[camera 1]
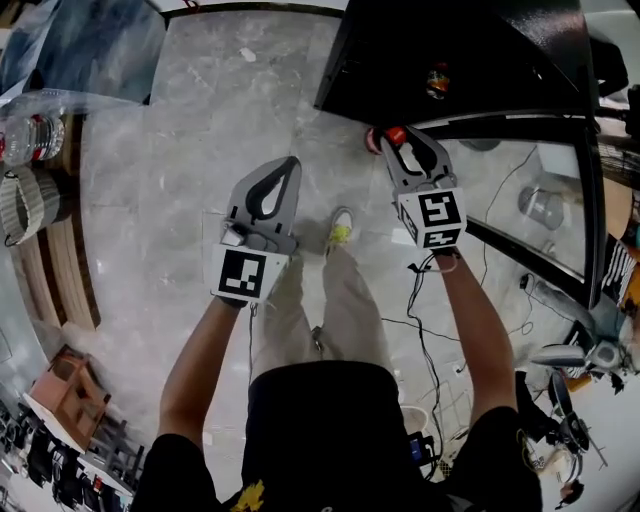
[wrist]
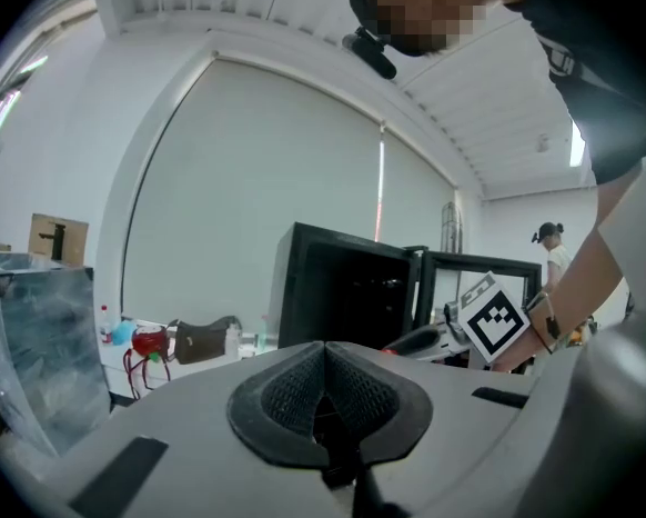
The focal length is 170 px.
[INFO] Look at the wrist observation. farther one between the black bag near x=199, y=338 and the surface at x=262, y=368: black bag near x=199, y=338
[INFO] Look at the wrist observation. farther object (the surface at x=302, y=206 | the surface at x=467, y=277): surface at x=302, y=206
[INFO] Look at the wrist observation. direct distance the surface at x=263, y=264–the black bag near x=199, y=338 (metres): 0.55
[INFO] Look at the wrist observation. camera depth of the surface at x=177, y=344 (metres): 0.61
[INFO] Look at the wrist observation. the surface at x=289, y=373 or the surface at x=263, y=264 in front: surface at x=289, y=373
